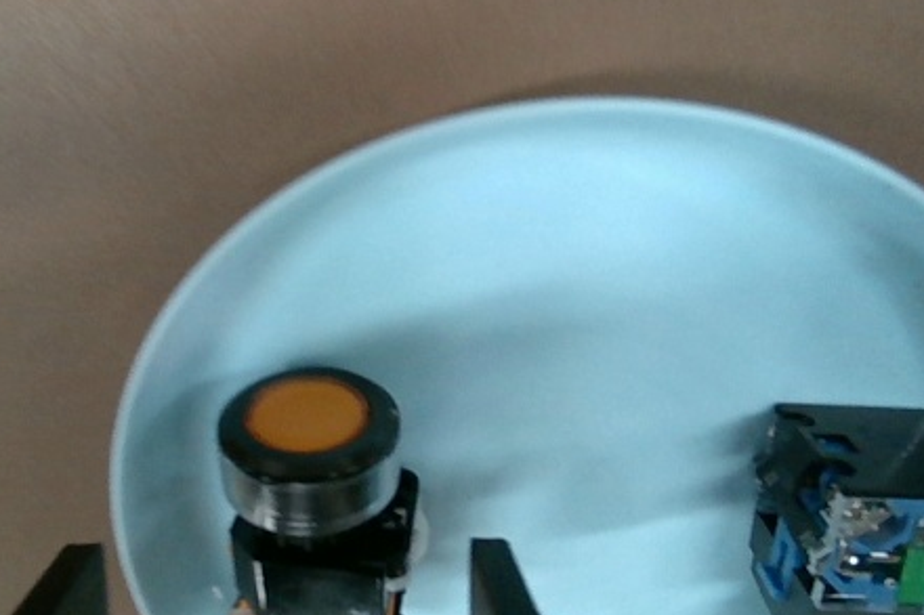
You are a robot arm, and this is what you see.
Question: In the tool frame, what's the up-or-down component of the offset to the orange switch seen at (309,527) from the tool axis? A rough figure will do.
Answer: 18 millimetres up

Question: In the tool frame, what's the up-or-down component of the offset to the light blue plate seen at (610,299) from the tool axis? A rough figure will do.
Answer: 57 millimetres up

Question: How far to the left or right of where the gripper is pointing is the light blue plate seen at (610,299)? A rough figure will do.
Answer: 61 millimetres to the right

